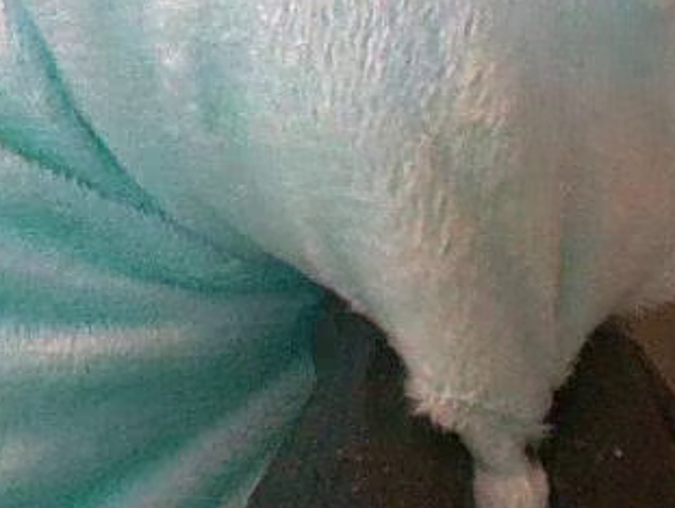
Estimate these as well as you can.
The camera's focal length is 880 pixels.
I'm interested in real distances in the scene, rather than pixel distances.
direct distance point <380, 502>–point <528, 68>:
3.3cm
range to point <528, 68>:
6.4cm
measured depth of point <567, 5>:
6.5cm
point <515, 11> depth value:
6.4cm
